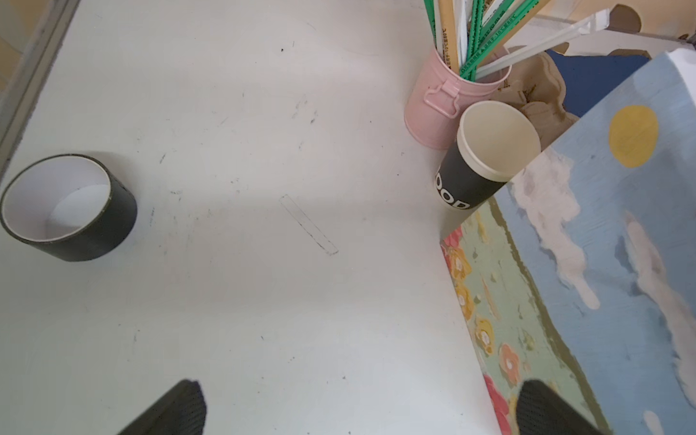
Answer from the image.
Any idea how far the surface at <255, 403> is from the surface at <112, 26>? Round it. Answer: It comes to 19 inches.
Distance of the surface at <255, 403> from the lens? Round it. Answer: About 12 inches.
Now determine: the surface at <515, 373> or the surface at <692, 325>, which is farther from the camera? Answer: Farther: the surface at <515, 373>
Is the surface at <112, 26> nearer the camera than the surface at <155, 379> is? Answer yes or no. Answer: no
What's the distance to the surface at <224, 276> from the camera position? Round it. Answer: The depth is 14 inches.
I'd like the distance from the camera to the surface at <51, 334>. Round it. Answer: I'd say 12 inches.
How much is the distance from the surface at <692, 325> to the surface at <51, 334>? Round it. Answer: approx 18 inches
